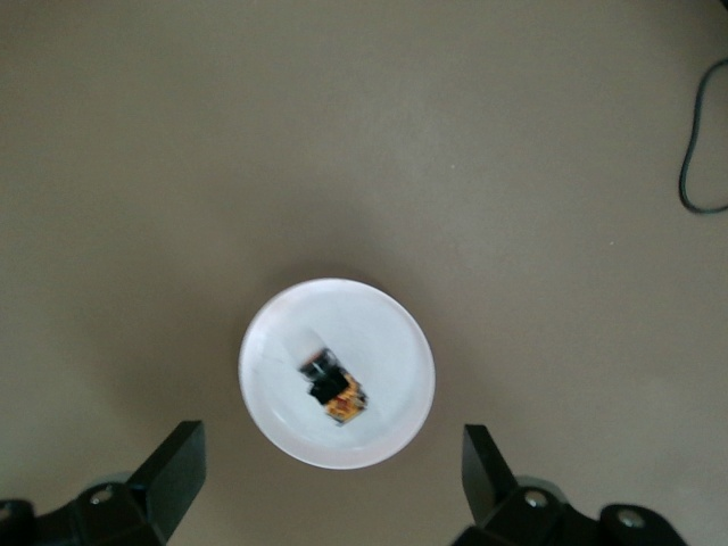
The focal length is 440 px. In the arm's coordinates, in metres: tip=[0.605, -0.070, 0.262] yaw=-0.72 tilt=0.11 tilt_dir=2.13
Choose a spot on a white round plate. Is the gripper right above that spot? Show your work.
White round plate: pixel (378, 341)
Where the gripper would land: (381, 315)
Offset right in the picture ≈ -0.004 m
Offset up in the picture ≈ -0.026 m
Picture right, in the arm's axes = (cos(yaw), sin(yaw)) = (cos(-0.72), sin(-0.72)) = (0.752, -0.659)
Picture up, in the arm's axes = (-sin(yaw), cos(yaw)) = (0.659, 0.752)
Move = offset right × picture right + offset up × picture up = -0.004 × (0.752, -0.659) + (-0.026) × (0.659, 0.752) = (-0.020, -0.017) m
Goal = tip + move = (0.605, -0.070) + (-0.020, -0.017) = (0.585, -0.087) m
Length of the move = √((-0.020)² + (-0.017)²) = 0.026 m
Lined up (within 0.02 m)? 0.026 ≥ 0.02, so no
